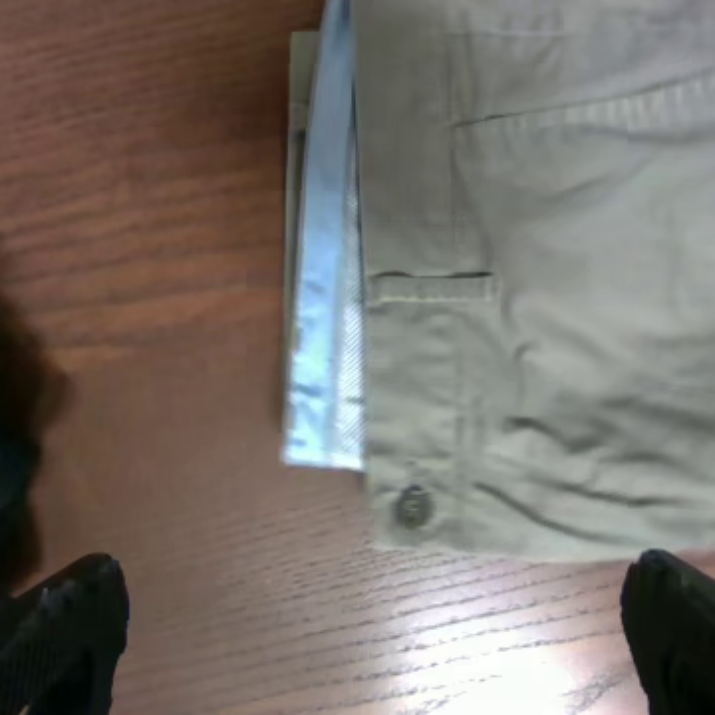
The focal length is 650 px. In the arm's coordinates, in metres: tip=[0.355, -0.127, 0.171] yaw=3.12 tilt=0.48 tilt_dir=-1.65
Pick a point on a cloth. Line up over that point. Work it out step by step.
Cloth: at (684, 181)
Where the gripper would land: (362, 450)
Gap right in the picture ≈ 0.128 m
Gap up in the picture ≈ 0.111 m
Picture right, in the arm's axes = (cos(yaw), sin(yaw)) = (cos(3.12), sin(3.12)) = (-1.000, 0.022)
Picture up, in the arm's axes = (-sin(yaw), cos(yaw)) = (-0.022, -1.000)
Move = gap right * picture right + gap up * picture up = 0.128 * (-1.000, 0.022) + 0.111 * (-0.022, -1.000) = (-0.130, -0.108) m
New position = tip + move = (0.355, -0.127) + (-0.130, -0.108) = (0.225, -0.235) m
Length of the move = sqrt((-0.130)^2 + (-0.108)^2) = 0.169 m
Lined up before the move (within 0.02 m)? 0.169 >= 0.02, so no
